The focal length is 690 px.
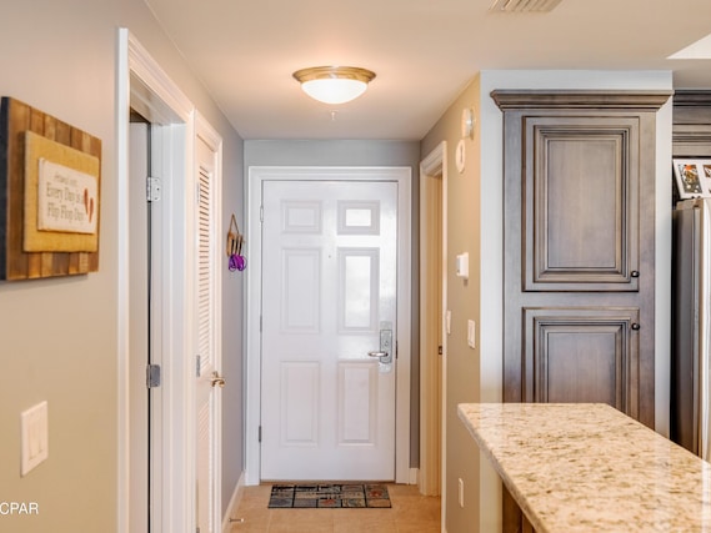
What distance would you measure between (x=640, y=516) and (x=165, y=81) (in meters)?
1.86

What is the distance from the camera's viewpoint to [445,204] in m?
3.62

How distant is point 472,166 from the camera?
9.77 ft

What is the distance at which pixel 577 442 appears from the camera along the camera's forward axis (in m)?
1.62

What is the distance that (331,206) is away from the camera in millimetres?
4538

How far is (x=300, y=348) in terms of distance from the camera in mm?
4551

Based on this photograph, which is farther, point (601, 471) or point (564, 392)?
point (564, 392)

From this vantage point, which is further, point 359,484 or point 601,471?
point 359,484

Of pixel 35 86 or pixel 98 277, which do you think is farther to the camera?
pixel 98 277

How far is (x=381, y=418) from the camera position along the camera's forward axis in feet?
15.0

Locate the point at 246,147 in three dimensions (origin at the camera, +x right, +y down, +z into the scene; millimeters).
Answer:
(-707, -772, 4497)

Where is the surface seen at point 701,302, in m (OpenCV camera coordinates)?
(1.31, 0.14, 2.64)

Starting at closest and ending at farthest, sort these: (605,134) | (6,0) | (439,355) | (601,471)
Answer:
(6,0) < (601,471) < (605,134) < (439,355)

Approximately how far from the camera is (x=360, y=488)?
4.50 metres

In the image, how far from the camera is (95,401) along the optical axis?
1.63 metres

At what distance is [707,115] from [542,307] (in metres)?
1.18

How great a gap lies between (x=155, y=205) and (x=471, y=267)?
134 cm

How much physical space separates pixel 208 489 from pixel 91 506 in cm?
171

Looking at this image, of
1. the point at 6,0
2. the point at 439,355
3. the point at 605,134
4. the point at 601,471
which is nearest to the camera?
the point at 6,0

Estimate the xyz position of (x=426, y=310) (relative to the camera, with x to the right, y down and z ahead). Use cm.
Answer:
(46, 28, 449)

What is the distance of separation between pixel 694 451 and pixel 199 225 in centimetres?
221

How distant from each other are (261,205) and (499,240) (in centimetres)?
207

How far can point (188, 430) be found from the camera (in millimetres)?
2749
